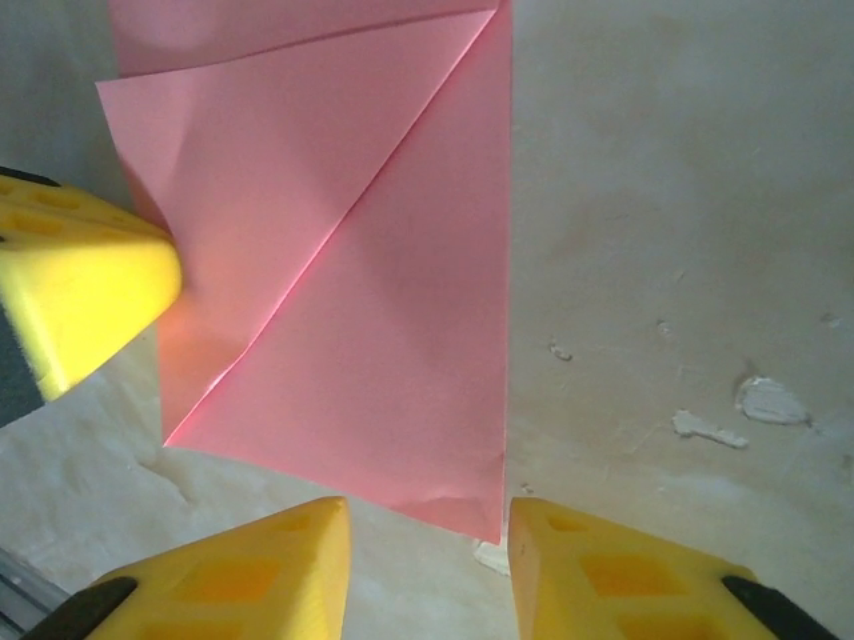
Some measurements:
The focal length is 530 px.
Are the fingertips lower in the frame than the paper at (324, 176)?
Yes.
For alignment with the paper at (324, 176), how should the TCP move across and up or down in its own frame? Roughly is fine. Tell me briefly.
Move 2 cm left and 5 cm up.
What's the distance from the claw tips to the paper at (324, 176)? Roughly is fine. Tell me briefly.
7 cm, roughly.
